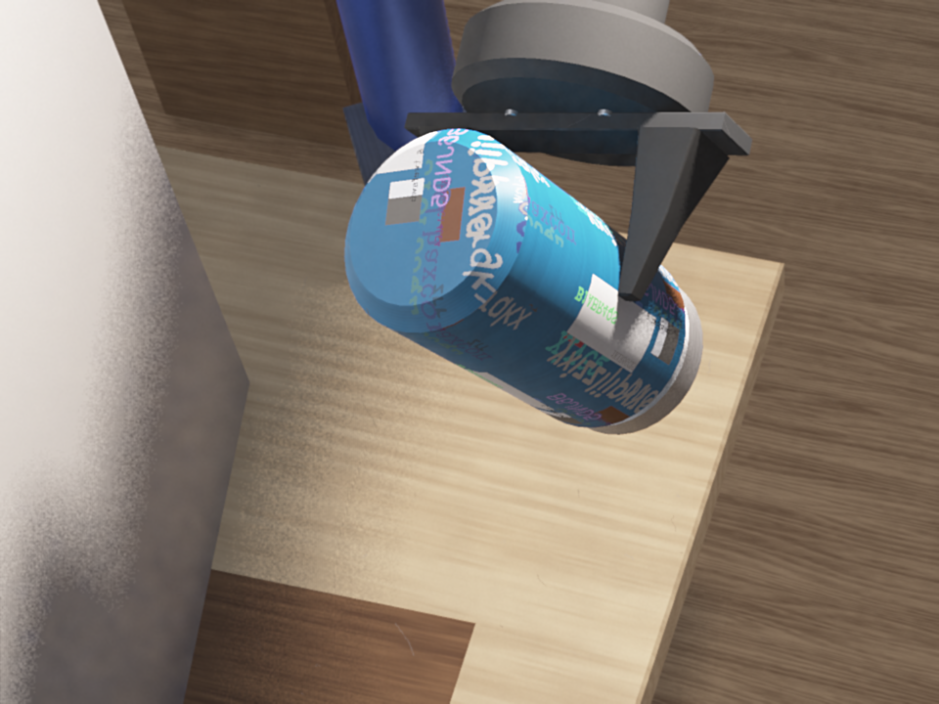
Does the jar @ <517, 286> lie beyond 1 metre of the camera? Answer yes or no. Answer: no
From the camera, how far is the point at <779, 36>? Reply in plain English. Answer: 2.42 metres or so.
Can you estimate how far the point at <779, 36> is from the jar @ <517, 286>? Reply in plain English. Answer: About 1.98 metres.
